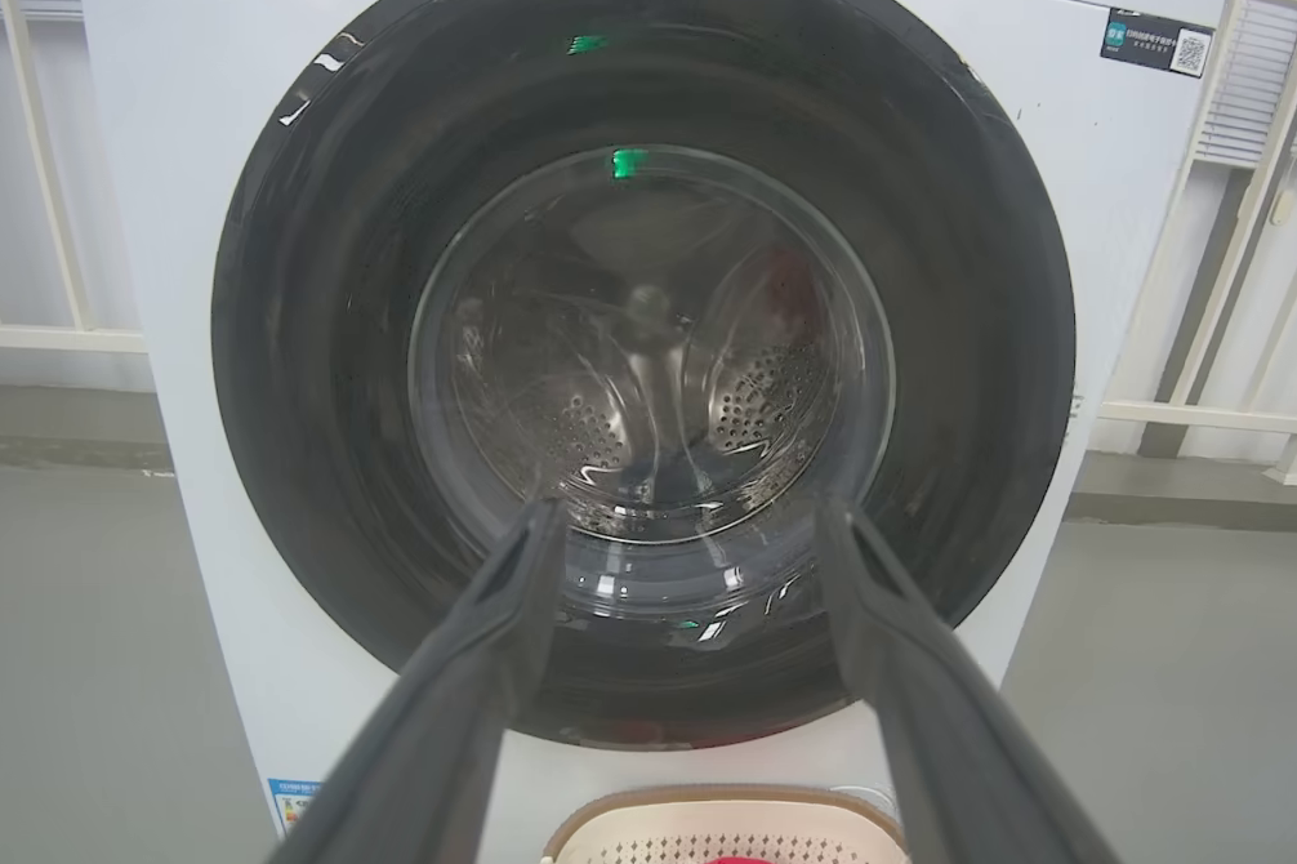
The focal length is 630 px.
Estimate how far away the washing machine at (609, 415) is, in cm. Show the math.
Real size ≈ 57.4 cm
Endpoints: (164, 415), (1093, 415)
Size in pixels = 1093 - 164 = 929 px
Depth = focal length * real size / size in pixels = 630 * 57.4 / 929 = 38.9 cm
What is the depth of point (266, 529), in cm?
36.3
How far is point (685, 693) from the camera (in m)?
0.416
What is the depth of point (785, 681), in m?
0.410
